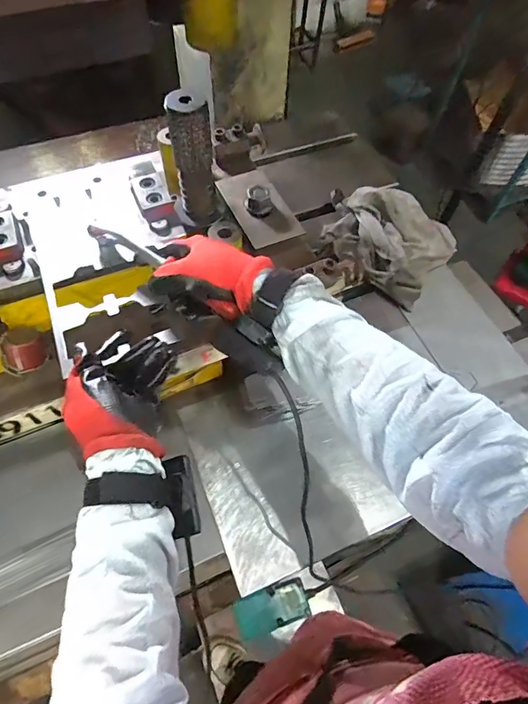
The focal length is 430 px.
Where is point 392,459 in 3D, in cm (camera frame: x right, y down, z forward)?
(9.8, 8.1, 32.9)

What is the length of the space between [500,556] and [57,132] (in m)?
2.273

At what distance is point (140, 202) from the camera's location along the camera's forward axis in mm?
534

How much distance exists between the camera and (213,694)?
3.713 ft

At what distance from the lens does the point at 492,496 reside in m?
0.262

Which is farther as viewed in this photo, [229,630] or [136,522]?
[229,630]

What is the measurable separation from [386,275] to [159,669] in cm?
63.0

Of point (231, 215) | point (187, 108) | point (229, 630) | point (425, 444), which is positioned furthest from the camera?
point (229, 630)

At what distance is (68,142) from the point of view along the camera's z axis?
4.224 ft

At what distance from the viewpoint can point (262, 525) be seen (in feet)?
1.847

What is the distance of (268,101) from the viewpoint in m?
0.990

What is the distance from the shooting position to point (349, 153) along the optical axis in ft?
3.327

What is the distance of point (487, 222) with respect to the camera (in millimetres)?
2481

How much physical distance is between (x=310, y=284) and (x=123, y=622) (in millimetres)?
293

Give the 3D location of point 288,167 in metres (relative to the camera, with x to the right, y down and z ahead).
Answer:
(0.055, -0.414, 0.971)

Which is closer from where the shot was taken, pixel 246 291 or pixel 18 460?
pixel 246 291

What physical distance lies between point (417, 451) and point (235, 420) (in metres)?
0.334

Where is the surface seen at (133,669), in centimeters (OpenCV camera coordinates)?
(-8.3, 20.2, 27.5)

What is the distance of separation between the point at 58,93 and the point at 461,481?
7.262 feet

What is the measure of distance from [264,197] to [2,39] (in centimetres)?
37.0

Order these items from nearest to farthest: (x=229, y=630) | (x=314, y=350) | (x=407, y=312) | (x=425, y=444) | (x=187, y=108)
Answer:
(x=425, y=444) → (x=314, y=350) → (x=187, y=108) → (x=407, y=312) → (x=229, y=630)

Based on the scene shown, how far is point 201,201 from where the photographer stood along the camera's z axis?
22.07 inches
